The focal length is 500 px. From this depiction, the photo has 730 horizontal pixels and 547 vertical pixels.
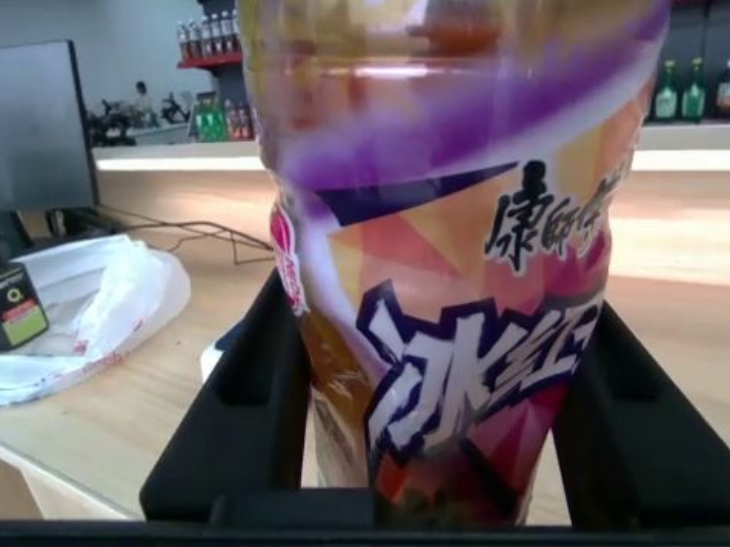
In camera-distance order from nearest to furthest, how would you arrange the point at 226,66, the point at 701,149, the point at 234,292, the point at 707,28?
1. the point at 701,149
2. the point at 234,292
3. the point at 707,28
4. the point at 226,66

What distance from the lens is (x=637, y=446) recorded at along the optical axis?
0.072 m

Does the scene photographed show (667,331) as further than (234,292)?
No

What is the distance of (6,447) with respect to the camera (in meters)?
0.452

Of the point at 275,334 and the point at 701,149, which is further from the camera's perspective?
the point at 701,149

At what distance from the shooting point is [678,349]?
0.433 metres

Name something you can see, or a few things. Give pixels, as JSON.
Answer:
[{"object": "drink bottle", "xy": [457, 211]}]

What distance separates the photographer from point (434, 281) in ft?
0.228

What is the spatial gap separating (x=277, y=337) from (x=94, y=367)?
0.533 metres

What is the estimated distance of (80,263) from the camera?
2.360 ft

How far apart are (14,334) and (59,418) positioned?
214mm

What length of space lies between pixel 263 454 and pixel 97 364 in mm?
550

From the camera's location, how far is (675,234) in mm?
508

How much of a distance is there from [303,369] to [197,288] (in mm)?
670

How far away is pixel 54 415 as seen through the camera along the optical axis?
1.605ft

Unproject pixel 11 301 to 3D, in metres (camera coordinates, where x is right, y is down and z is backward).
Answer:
(-0.435, 0.035, -0.627)

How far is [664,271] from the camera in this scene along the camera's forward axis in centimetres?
52.9

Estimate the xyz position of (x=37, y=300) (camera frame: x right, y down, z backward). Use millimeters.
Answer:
(-427, 35, -663)
